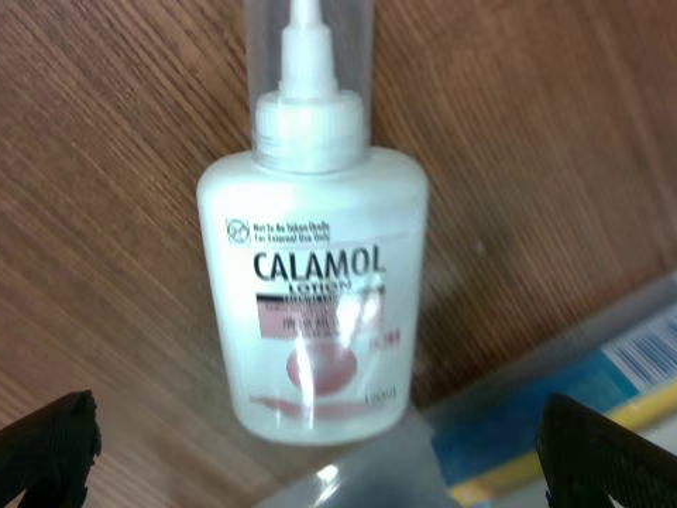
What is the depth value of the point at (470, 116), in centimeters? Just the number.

13.6

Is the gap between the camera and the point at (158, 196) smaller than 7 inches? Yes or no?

Yes.

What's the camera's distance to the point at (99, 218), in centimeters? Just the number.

14.0

